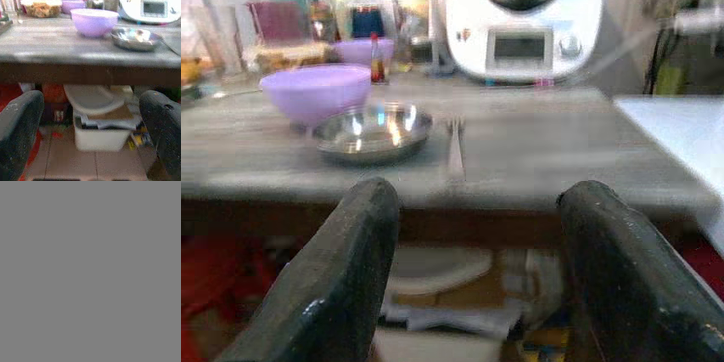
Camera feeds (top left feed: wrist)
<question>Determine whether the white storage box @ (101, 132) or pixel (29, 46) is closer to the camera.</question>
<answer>Pixel (29, 46)</answer>
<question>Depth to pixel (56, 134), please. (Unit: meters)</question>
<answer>Approx. 1.021 meters</answer>
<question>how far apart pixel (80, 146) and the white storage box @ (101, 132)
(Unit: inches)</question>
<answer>Approx. 6.9 inches</answer>
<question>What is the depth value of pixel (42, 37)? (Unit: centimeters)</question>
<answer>Approx. 42.3 centimeters</answer>
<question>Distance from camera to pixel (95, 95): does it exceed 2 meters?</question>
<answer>Nope</answer>
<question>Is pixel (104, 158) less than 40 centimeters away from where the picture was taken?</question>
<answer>Nope</answer>
